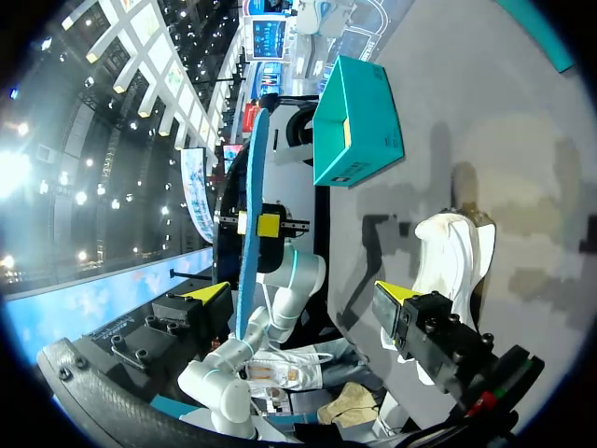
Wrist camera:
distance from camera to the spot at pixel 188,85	563 centimetres
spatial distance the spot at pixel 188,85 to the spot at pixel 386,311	887 centimetres
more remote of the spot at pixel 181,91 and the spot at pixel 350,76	the spot at pixel 181,91
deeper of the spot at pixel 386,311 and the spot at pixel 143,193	the spot at pixel 143,193
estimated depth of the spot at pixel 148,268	476 centimetres
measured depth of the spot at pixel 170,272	567 centimetres
